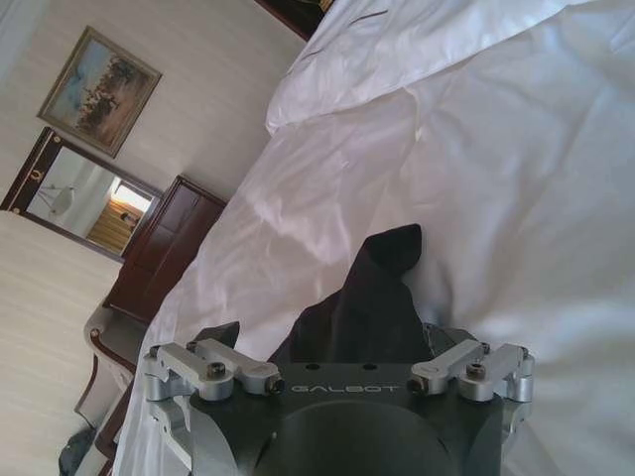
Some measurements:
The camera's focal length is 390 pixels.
Euclidean point (591,34)–point (88,36) (centimeters) ... 365
point-to-point distance point (249,164)–point (423,47) (centimeters) ... 315
measured depth of point (249,164) (centimeters) ... 351
point (423,47) vs point (591,34) closest ... point (591,34)
spatial distance point (17,165) to point (31,380) (centimeters) ... 186
